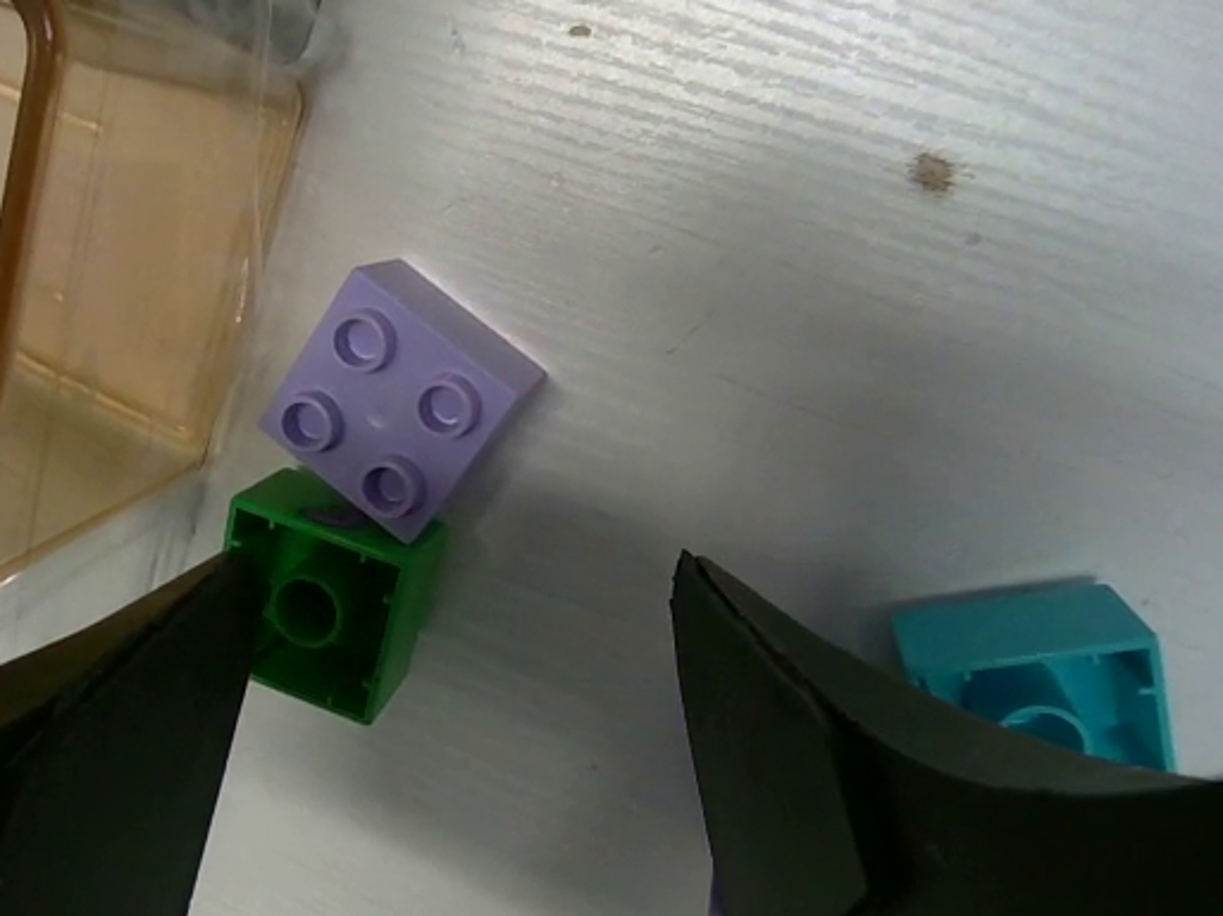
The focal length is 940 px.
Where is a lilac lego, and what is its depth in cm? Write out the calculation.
Pixel: (399, 394)
Edge pixels: (327, 481), (461, 307)
Size in pixels = sqrt((461 - 327)**2 + (481 - 307)**2) = 220 px
Actual size ~ 3.5 cm
Distance = focal length * actual size / size in pixels = 940 * 3.5 / 220 = 15.0 cm
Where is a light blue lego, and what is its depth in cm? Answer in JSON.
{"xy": [1040, 669], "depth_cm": 12.8}
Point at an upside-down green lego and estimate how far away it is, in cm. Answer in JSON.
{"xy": [330, 614], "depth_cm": 15.6}
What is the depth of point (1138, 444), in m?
0.136
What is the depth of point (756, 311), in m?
0.144
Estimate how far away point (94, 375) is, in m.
0.123
